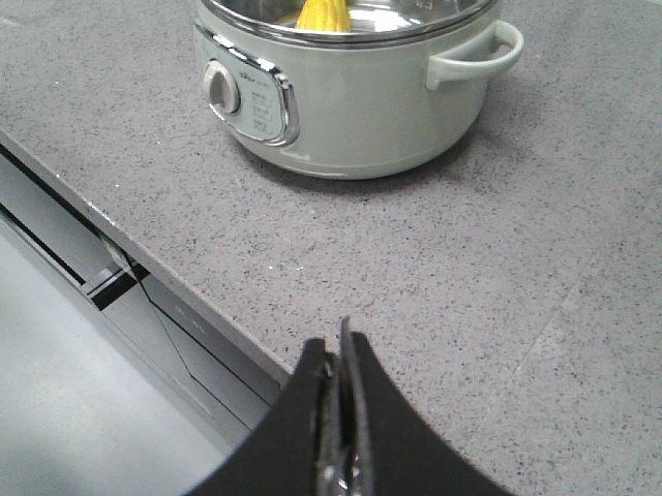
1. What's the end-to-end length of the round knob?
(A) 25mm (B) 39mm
(B)
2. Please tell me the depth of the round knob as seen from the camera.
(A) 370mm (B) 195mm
(A)
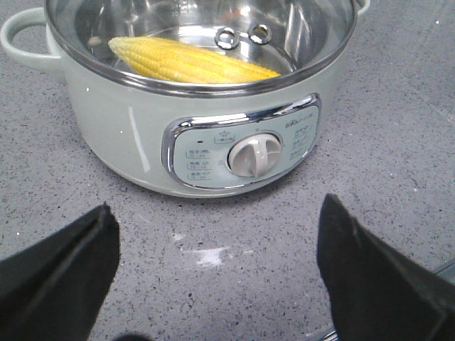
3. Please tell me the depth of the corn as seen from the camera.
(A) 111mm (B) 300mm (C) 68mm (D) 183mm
(B)
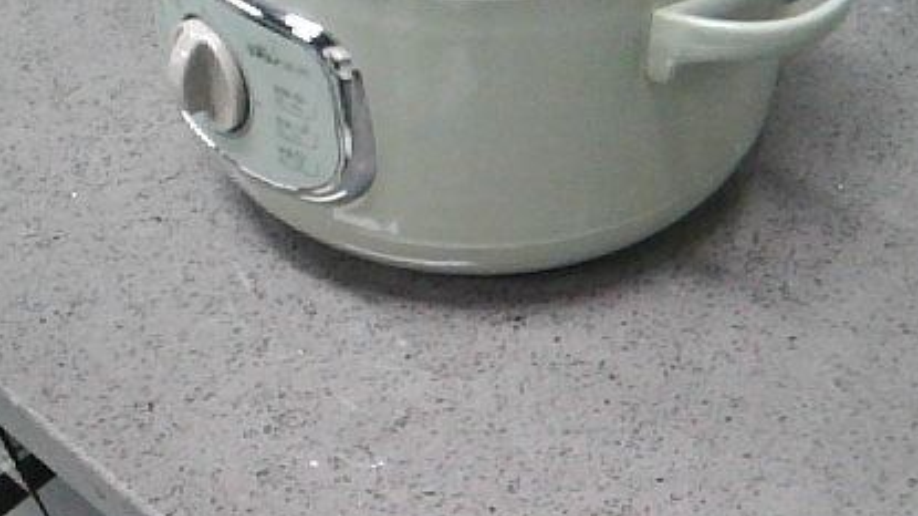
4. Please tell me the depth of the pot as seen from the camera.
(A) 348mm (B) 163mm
(A)
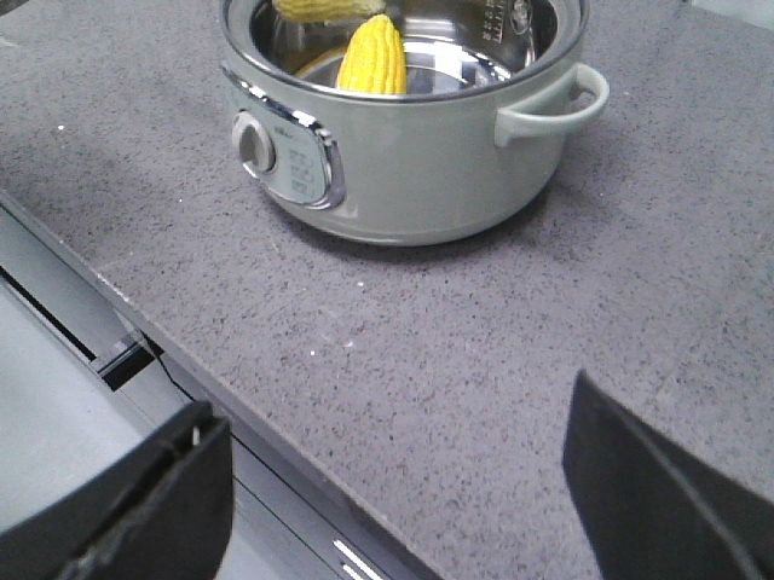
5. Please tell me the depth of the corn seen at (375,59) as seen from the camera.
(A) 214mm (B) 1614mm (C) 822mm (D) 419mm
(D)
